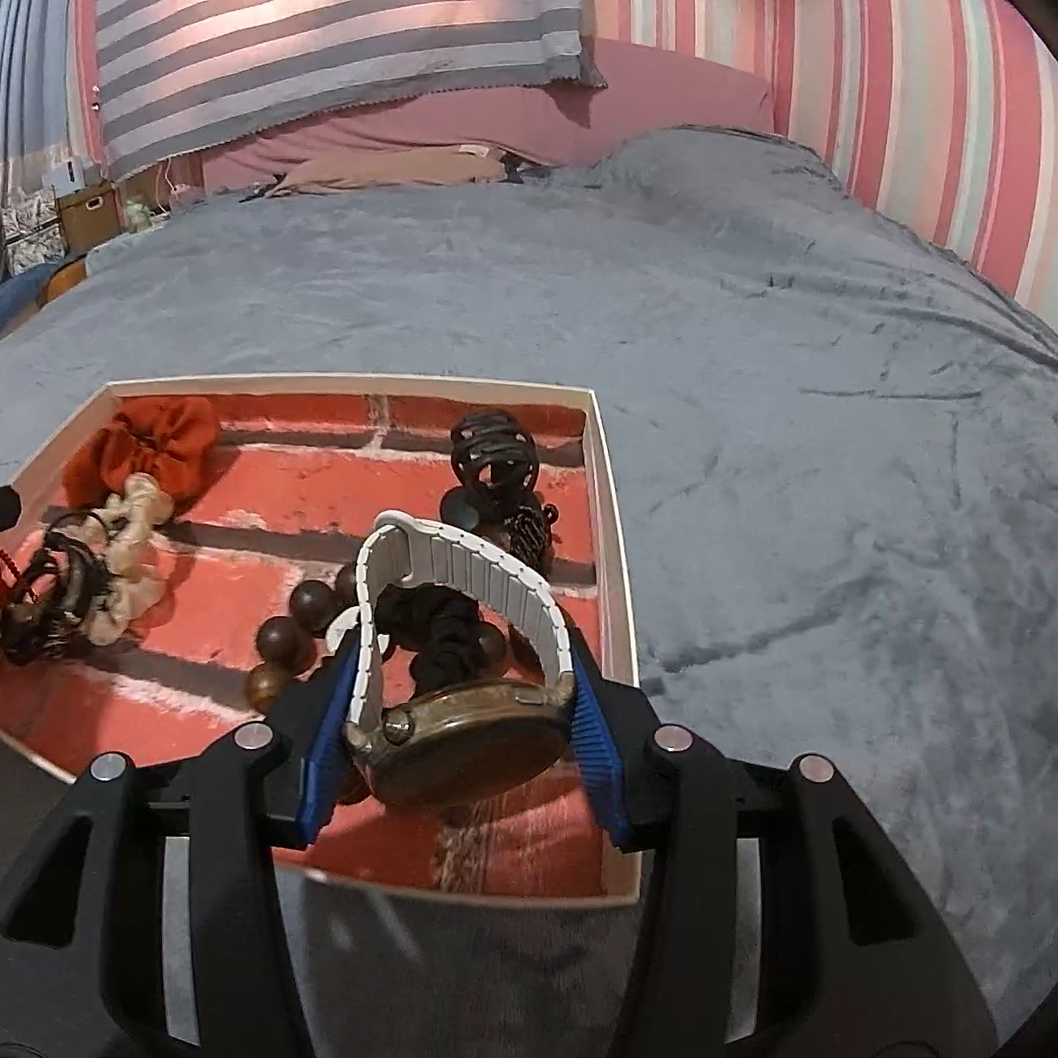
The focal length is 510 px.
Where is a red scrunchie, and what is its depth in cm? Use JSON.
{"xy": [161, 439], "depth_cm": 23.8}
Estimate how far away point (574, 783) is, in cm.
14.6
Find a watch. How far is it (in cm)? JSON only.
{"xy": [464, 744], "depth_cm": 8.8}
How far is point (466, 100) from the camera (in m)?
1.166
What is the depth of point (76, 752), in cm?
14.1
